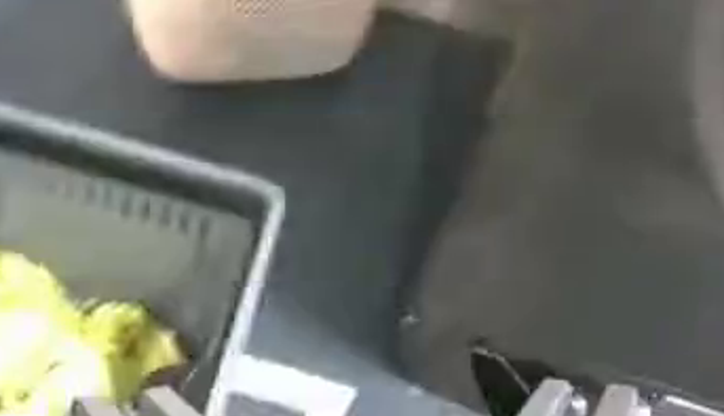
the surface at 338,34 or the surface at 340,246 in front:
surface at 340,246
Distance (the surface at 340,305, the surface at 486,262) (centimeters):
28
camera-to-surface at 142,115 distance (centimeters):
103
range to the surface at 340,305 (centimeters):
85
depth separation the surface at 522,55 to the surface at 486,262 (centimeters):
13
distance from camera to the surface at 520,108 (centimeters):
50
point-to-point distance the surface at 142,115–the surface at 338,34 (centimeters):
33
